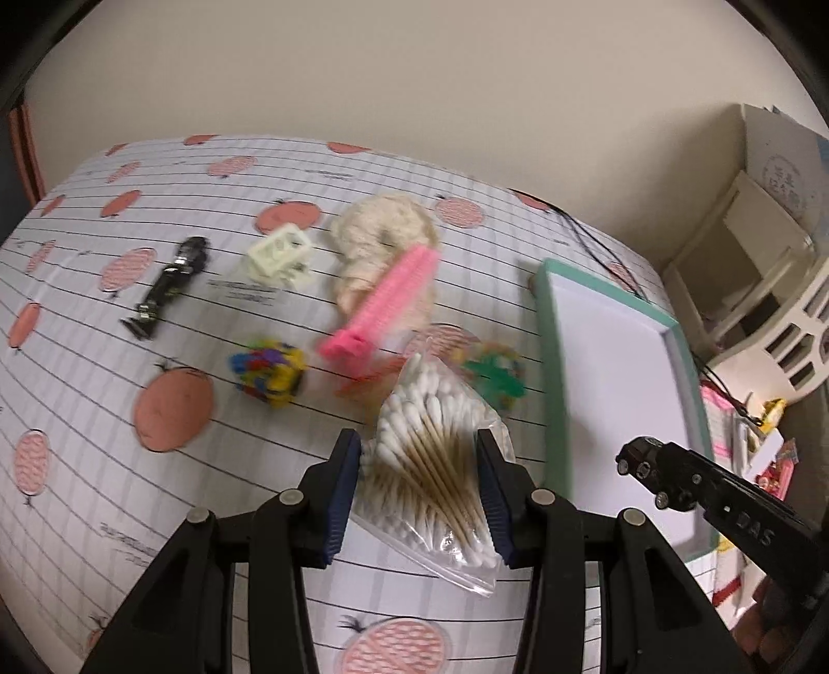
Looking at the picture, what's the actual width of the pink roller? ~2.4cm
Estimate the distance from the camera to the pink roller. ~20.0cm
